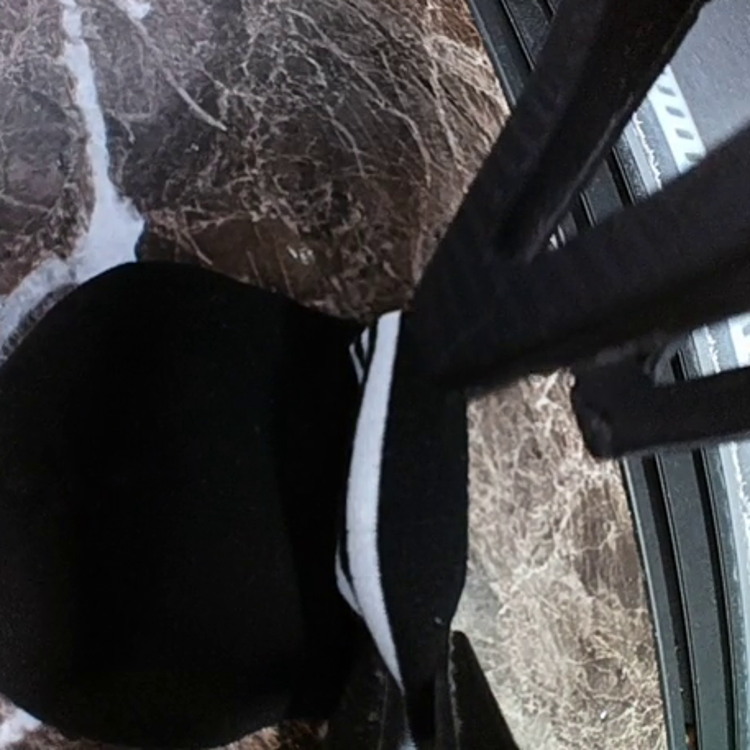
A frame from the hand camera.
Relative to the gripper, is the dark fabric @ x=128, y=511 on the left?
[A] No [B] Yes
B
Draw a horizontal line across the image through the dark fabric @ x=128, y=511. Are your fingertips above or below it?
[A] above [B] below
B
